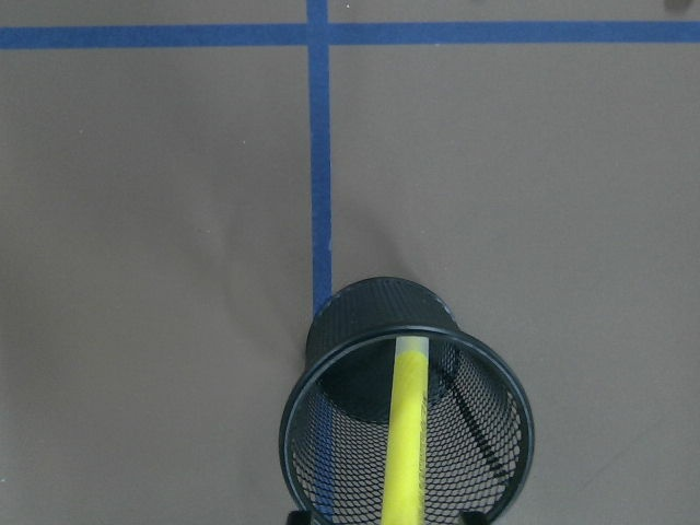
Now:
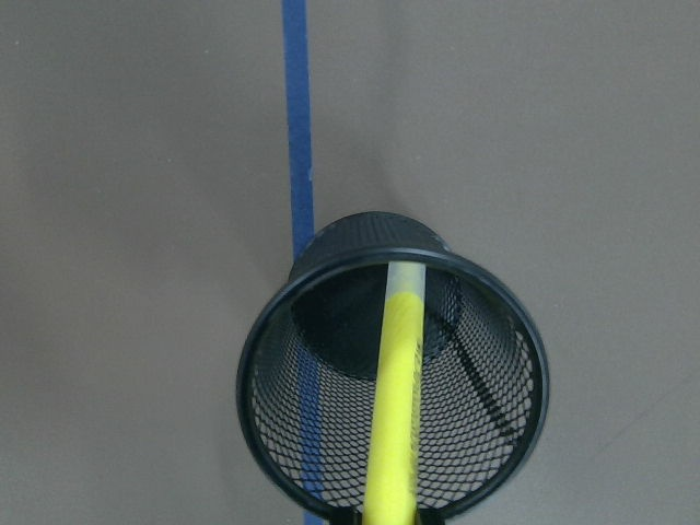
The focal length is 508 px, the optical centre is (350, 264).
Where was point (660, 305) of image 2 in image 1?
[630, 359]
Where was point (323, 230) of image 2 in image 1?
[339, 292]
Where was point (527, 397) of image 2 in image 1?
[517, 445]
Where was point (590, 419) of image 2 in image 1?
[572, 459]
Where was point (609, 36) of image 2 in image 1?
[583, 134]
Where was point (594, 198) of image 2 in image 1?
[572, 267]
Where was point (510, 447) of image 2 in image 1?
[502, 487]
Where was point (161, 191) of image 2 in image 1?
[200, 257]
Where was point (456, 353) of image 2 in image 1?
[455, 402]
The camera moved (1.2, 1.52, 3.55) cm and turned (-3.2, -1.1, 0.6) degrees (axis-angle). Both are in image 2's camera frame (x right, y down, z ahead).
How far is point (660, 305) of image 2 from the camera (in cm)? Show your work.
Same point in image 1: (630, 359)
Lens distortion: small
Without the rotation = (630, 359) rotated by (3.2, 1.1, -0.6) degrees = (641, 328)
Disparity in y = 328 - 305 = 23 px
Pixels from centre = 328 - 264 = 64 px
Depth = (focal length * move down - pixels from centre * move ahead) / disparity = (508 * 1.52 - 64 * 3.55) / 23 = (772.16 - 227.2) / 23 = 544.96 / 23 = 23.7 cm
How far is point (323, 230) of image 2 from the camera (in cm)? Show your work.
Same point in image 1: (339, 292)
Lens distortion: small
Without the rotation = (339, 292) rotated by (3.2, 1.1, -0.6) degrees = (349, 264)
Disparity in y = 264 - 230 = 34 px
Pixels from centre = 264 - 264 = 0 px
Depth = (focal length * move down - pixels from centre * move ahead) / disparity = (508 * 1.52 - 0 * 3.55) / 34 = (772.16 - 0) / 34 = 772.16 / 34 = 22.7 cm
